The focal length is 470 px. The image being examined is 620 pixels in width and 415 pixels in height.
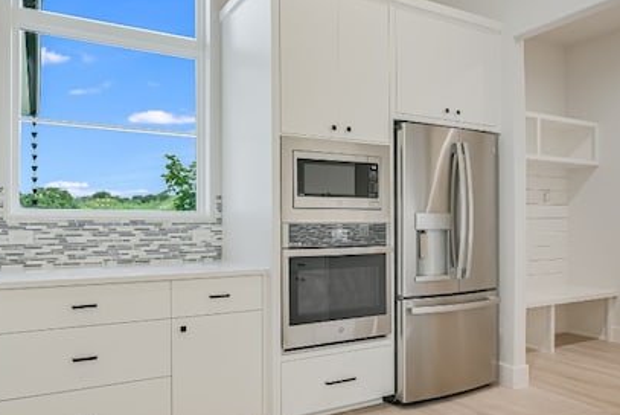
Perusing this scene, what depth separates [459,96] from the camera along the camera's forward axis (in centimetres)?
318

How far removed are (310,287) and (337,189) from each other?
1.83 feet

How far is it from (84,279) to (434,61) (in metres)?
2.41

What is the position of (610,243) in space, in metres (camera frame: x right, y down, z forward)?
(2.74, 0.34, 4.80)

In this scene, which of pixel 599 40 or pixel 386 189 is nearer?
pixel 386 189

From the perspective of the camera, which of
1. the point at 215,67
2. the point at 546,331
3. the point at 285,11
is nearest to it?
the point at 285,11

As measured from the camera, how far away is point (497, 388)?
10.7 feet

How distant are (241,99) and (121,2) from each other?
1.00 m

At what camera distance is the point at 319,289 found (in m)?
2.57

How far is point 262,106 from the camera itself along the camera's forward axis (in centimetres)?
250

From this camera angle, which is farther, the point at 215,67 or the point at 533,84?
the point at 533,84

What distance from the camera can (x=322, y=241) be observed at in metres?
2.59

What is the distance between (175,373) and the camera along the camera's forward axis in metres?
2.16

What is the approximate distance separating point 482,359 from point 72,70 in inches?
123

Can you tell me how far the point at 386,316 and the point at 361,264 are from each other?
35cm

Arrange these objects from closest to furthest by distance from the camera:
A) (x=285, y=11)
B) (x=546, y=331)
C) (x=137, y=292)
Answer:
1. (x=137, y=292)
2. (x=285, y=11)
3. (x=546, y=331)

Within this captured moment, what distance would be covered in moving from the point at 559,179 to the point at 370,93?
3.12 metres

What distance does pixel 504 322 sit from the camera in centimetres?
334

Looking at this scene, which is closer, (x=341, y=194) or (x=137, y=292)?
(x=137, y=292)

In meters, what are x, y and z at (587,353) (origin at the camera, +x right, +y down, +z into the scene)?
(2.28, 1.22, 4.27)

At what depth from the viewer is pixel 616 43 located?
4.83 m

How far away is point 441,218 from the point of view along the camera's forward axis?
2.99 m

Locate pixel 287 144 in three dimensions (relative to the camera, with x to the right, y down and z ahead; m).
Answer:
(-0.13, -0.33, 2.48)
